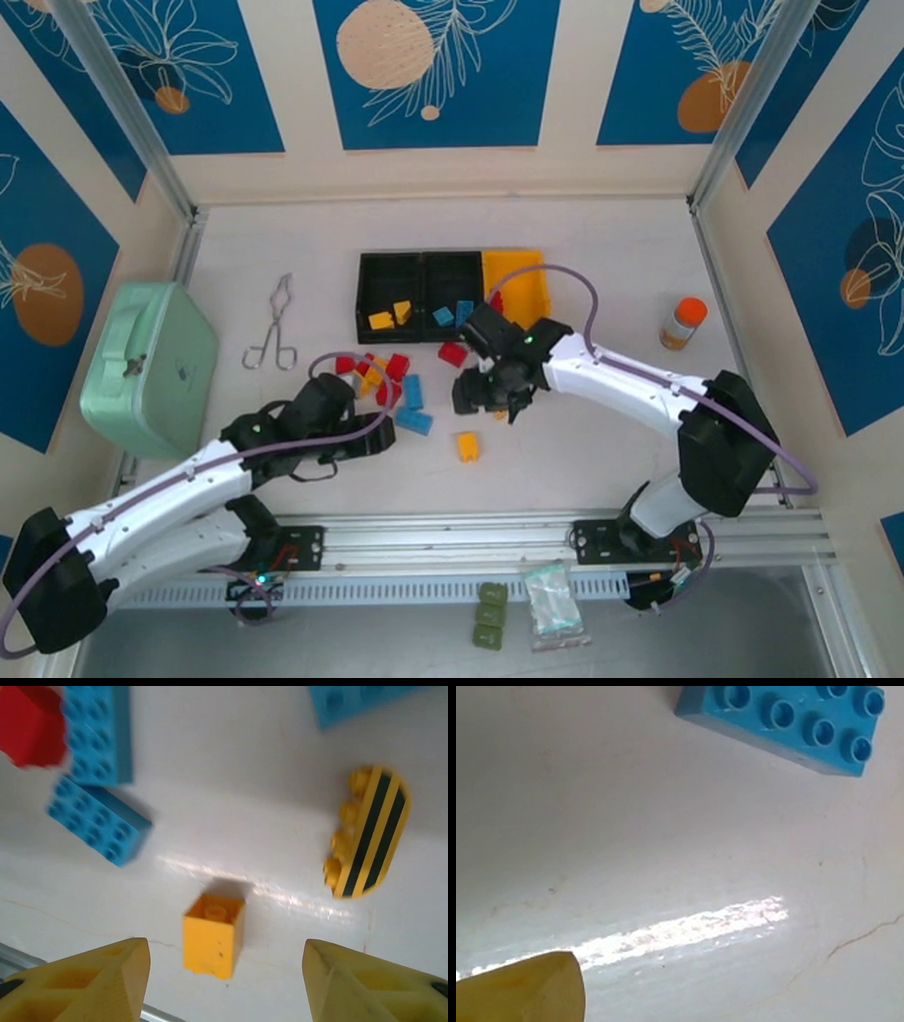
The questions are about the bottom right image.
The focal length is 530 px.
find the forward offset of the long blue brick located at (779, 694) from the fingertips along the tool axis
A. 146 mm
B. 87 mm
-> B
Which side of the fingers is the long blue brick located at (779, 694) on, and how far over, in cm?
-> Right by 1.1 cm.
